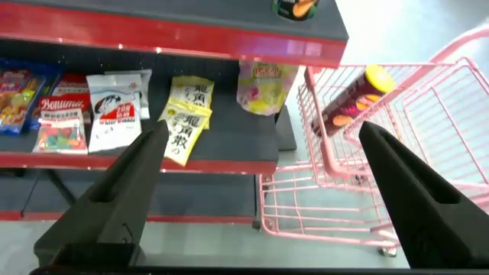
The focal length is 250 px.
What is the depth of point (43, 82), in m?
0.714
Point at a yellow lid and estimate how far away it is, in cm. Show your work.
Location: (379, 79)
Endpoints: (367, 66), (391, 90)
Size in the image = sqrt((391 - 367)^2 + (90 - 66)^2) = 34 px
Actual size ≈ 6.8 cm
Depth = focal length * actual size / size in the image = 250 * 6.8 / 34 = 50.0 cm
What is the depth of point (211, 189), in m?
1.062
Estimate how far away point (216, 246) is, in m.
1.062
